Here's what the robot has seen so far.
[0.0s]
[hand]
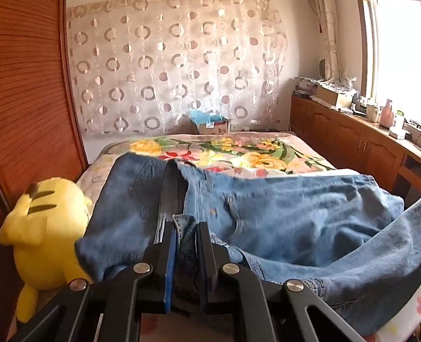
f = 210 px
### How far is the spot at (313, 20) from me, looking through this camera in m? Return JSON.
{"estimate_m": 1.8}

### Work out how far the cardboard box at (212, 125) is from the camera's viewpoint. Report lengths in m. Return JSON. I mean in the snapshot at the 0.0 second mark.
{"estimate_m": 1.9}

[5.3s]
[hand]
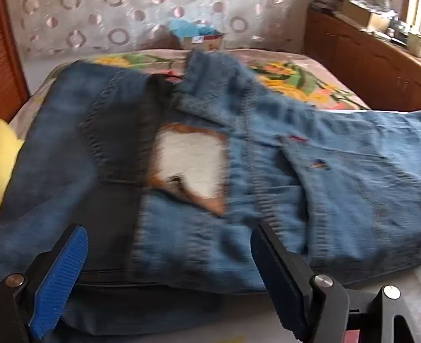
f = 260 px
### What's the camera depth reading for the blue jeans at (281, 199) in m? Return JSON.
{"estimate_m": 0.2}

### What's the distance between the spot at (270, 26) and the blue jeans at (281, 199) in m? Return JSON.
{"estimate_m": 2.1}

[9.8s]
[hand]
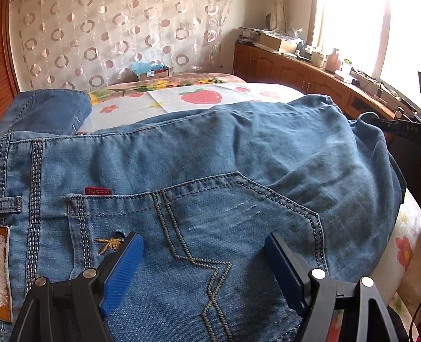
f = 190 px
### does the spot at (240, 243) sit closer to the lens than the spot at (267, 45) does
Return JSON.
{"estimate": true}

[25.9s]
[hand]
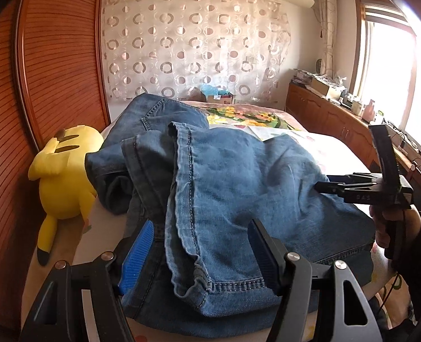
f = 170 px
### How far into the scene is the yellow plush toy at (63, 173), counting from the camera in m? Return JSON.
{"estimate_m": 0.3}

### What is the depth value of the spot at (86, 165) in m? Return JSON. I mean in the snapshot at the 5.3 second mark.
{"estimate_m": 0.2}

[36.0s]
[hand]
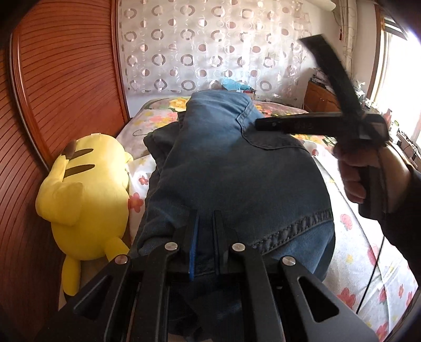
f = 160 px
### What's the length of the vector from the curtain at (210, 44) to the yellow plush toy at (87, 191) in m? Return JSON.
{"estimate_m": 1.8}

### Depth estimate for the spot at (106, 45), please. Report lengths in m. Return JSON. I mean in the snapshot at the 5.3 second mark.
{"estimate_m": 1.7}

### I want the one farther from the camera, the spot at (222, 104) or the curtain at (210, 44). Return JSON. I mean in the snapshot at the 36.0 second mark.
{"estimate": "curtain at (210, 44)"}

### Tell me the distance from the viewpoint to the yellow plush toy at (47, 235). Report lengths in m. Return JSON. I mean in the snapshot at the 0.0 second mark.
{"estimate_m": 0.4}

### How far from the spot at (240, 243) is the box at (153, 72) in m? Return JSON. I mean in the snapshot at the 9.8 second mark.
{"estimate_m": 1.9}

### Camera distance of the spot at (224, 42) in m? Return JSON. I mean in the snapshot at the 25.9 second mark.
{"estimate_m": 1.6}

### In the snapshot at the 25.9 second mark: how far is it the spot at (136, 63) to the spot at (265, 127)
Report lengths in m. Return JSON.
{"estimate_m": 1.9}

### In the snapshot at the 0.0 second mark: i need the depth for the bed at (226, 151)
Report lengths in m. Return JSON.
{"estimate_m": 1.3}

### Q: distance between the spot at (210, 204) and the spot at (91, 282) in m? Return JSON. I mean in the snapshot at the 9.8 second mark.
{"estimate_m": 0.1}

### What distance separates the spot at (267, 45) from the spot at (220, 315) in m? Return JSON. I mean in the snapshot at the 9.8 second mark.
{"estimate_m": 2.0}

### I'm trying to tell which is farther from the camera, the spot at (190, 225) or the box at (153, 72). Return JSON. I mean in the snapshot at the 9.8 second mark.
{"estimate": "box at (153, 72)"}

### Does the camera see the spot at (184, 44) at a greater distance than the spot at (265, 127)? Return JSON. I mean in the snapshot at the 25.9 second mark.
{"estimate": true}

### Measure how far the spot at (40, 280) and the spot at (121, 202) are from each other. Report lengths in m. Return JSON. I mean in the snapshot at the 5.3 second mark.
{"estimate_m": 0.1}

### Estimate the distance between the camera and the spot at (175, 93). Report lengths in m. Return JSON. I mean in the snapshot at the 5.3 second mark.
{"estimate_m": 0.2}

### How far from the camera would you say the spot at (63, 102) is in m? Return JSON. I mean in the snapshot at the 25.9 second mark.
{"estimate_m": 0.5}

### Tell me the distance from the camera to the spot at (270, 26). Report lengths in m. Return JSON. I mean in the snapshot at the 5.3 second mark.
{"estimate_m": 1.8}

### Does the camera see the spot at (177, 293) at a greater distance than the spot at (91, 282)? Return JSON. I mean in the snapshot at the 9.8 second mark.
{"estimate": true}

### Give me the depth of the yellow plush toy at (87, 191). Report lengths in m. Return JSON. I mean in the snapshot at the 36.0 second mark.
{"estimate_m": 0.3}

